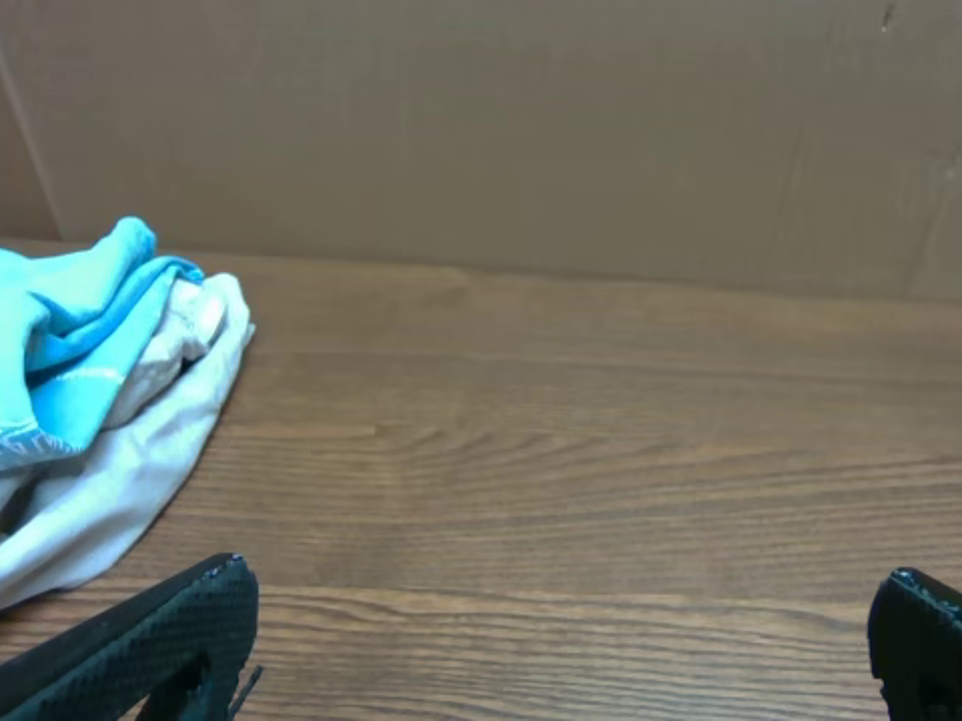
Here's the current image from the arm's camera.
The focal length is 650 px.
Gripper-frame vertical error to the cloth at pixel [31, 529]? 3.9 in down
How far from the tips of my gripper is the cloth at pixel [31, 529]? 10.5 in
